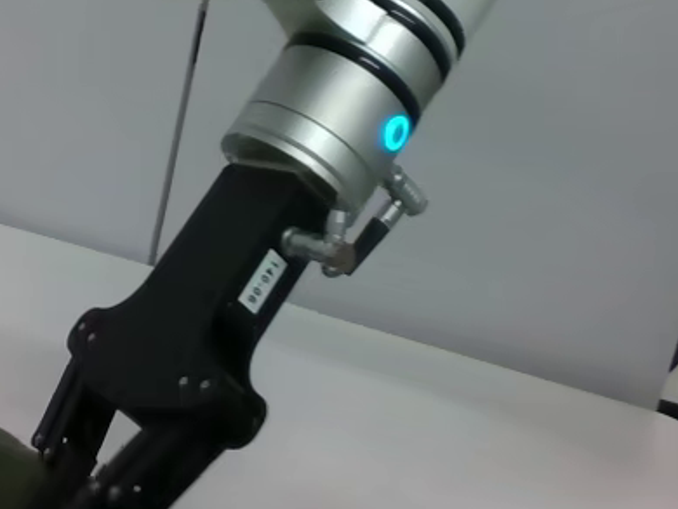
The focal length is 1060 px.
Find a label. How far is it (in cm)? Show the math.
Position in the image: (270, 270)
Endpoints: (247, 307), (279, 255)
Apparent size = √((279 − 247)² + (307 − 255)²) = 61 px
Real size ≈ 2.2 cm
Depth = focal length × real size ÷ apparent size = 1060 × 2.2 ÷ 61 = 38.2 cm
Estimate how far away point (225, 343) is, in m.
0.35
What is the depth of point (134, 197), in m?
0.82
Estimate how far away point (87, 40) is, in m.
0.81
